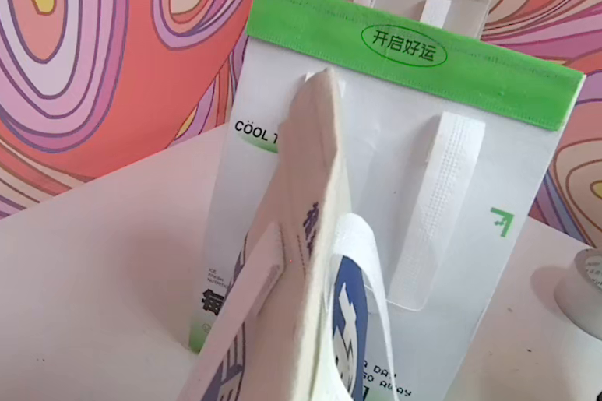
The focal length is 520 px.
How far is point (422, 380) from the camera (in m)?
0.371
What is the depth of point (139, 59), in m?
0.622
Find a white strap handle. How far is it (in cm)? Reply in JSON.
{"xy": [462, 132], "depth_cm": 30.1}
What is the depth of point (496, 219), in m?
0.314
